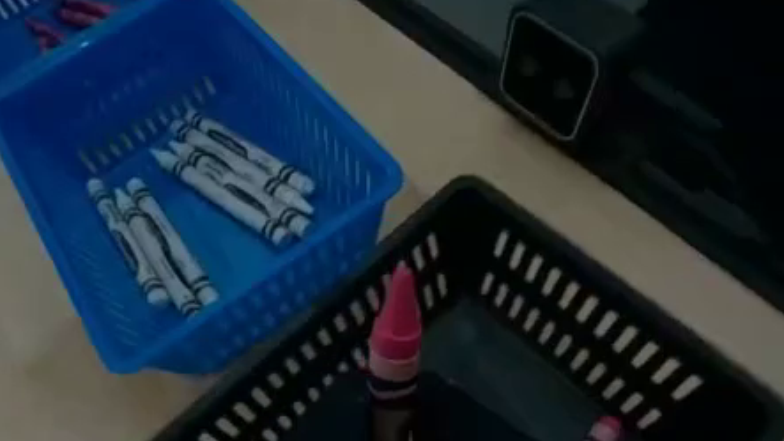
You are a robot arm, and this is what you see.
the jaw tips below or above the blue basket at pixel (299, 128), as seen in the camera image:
below
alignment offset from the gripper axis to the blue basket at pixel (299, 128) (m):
left 0.027 / up 0.041
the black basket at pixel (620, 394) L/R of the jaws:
right
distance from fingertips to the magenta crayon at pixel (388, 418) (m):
0.007
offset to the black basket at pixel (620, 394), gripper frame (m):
right 0.080 / down 0.036 / forward 0.066
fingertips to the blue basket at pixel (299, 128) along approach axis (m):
0.151
